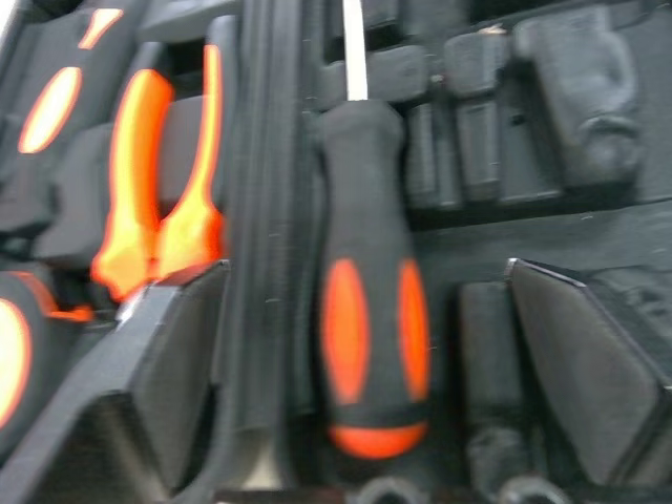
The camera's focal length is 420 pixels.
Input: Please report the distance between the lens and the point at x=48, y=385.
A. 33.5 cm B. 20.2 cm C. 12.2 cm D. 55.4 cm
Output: C. 12.2 cm
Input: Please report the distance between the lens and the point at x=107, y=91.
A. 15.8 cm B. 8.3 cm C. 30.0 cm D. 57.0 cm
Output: A. 15.8 cm
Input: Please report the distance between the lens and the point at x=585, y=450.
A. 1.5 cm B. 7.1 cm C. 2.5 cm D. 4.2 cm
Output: B. 7.1 cm
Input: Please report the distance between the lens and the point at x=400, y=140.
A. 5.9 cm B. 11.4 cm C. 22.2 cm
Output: B. 11.4 cm
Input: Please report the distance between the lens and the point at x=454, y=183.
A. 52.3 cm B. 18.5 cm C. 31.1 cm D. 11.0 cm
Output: D. 11.0 cm
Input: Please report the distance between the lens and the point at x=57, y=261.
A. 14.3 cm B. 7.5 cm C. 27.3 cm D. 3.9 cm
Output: A. 14.3 cm
